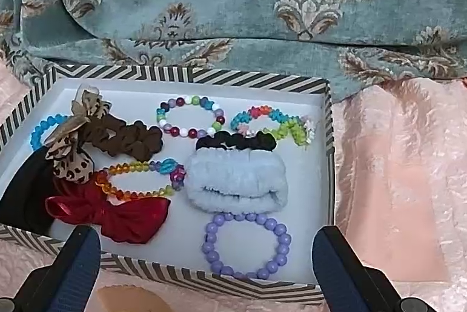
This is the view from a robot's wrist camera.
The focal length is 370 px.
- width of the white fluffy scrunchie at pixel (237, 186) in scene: 2.1 in
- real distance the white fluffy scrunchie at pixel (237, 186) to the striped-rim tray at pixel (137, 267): 3.8 in
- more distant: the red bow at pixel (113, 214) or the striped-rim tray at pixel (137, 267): The red bow
